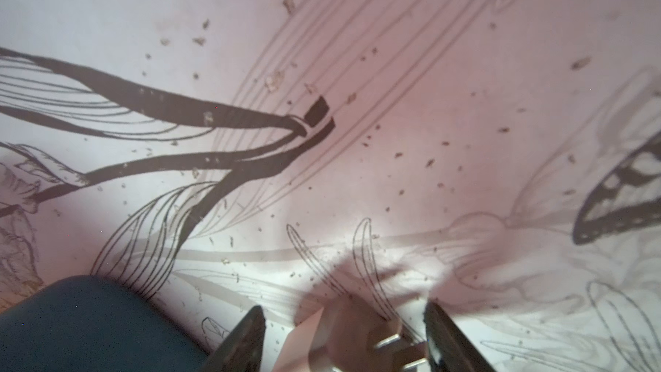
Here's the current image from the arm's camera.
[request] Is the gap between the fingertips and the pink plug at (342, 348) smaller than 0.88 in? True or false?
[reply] true
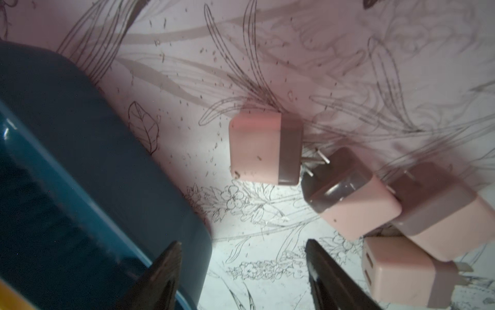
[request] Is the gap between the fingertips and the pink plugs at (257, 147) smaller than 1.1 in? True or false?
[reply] false
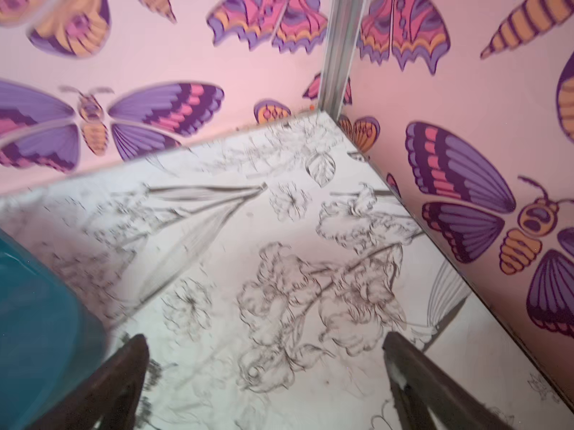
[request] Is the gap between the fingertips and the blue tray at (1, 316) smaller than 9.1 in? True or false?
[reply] false
